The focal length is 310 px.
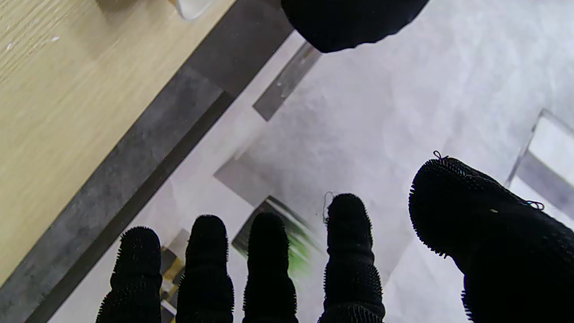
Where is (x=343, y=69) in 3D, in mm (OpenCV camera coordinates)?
(96, -155, 532)

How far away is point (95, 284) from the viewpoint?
411 millimetres

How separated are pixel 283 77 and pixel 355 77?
123 mm

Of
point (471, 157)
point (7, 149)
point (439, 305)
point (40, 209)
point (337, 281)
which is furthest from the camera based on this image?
point (471, 157)

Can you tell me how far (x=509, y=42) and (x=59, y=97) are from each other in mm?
705

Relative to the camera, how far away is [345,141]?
1.674 ft

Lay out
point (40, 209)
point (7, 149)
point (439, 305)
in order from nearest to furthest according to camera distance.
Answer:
point (7, 149)
point (40, 209)
point (439, 305)

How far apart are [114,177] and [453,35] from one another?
61.7 cm

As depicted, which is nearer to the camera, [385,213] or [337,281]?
[337,281]

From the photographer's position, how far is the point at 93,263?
410 millimetres

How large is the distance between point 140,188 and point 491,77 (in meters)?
0.619

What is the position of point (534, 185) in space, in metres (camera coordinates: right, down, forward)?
(0.411, 0.041, 0.519)

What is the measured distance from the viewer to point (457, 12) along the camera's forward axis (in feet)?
1.924

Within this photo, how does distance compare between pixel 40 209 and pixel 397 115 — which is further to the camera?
pixel 397 115

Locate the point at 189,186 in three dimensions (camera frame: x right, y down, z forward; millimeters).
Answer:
(-146, 38, 462)

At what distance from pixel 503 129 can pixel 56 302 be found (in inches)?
28.92

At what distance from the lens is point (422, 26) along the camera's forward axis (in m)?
0.570

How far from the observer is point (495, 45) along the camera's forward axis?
0.580 meters

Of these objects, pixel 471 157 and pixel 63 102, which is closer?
pixel 63 102

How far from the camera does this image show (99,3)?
0.238 metres

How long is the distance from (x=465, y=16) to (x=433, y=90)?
17.2 centimetres

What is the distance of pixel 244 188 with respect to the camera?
1.557 ft

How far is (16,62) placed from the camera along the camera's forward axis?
0.662 ft
